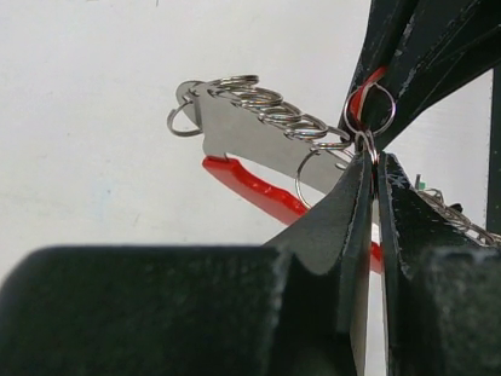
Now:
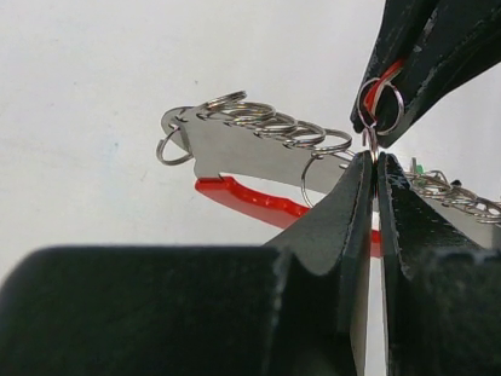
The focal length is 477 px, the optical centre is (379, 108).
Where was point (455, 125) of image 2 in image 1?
[437, 157]
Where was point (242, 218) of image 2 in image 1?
hidden
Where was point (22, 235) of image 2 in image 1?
hidden
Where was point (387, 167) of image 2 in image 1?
on the gripper
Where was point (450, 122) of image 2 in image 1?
[432, 155]
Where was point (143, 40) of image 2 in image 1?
[135, 90]
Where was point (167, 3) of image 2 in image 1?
[158, 54]
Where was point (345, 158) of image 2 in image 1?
moved
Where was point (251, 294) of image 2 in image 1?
on the gripper
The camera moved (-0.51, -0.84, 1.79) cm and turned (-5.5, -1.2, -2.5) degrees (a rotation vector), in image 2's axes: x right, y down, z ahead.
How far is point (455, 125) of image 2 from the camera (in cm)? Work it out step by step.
Same point in image 1: (437, 157)
Lens distortion: small
Corrected for the turn = (437, 157) rotated by (5.5, 1.2, 2.5) degrees = (446, 114)
Parallax in y = 114 - 125 = -11 px
Pixels from centre = 114 - 108 = 6 px
Depth = (focal length * move down - pixels from centre * move ahead) / parallax = (477 * (-0.84) - 6 * 1.79) / (-11) = (-400.68 - 10.74) / (-11) = -411.42 / (-11) = 37.4 cm
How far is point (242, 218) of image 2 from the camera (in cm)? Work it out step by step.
Same point in image 1: hidden, so can't triangulate
Depth by eye ~ 34.2 cm
